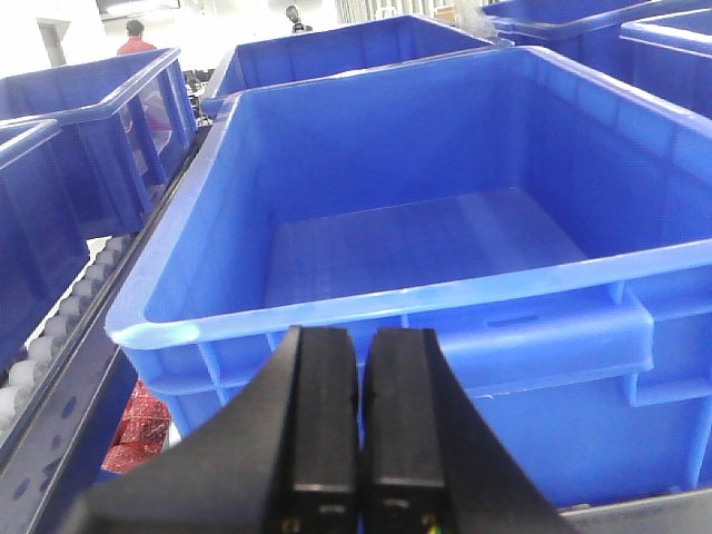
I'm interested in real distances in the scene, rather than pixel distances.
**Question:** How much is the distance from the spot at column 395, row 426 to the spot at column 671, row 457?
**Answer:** about 24.7 cm

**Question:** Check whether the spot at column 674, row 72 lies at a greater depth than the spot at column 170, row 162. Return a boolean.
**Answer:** false

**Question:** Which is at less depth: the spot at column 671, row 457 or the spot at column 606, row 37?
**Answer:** the spot at column 671, row 457

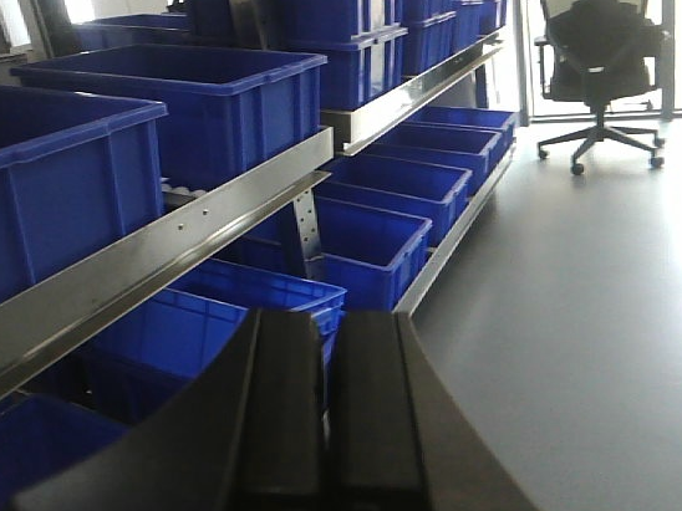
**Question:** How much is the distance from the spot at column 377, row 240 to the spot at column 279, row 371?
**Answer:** about 176.8 cm

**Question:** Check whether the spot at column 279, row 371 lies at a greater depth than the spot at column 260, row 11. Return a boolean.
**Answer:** false

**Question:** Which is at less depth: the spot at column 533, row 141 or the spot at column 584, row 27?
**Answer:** the spot at column 584, row 27

